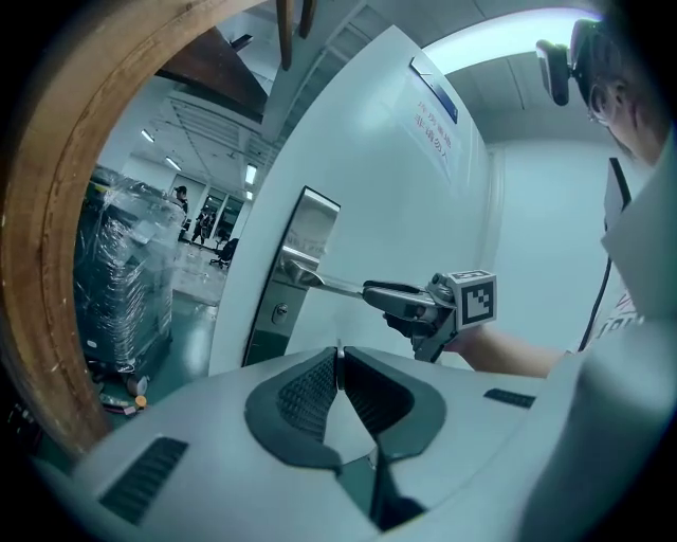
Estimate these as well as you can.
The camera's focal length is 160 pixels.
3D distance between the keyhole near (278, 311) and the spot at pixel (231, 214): 447 centimeters
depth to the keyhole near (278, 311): 25 centimeters
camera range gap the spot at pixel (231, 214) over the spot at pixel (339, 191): 324 centimeters
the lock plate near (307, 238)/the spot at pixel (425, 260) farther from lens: The spot at pixel (425, 260)
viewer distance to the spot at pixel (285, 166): 22 centimeters
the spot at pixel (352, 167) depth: 27 centimeters
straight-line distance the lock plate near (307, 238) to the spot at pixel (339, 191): 10 centimeters
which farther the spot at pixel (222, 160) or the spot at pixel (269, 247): The spot at pixel (222, 160)
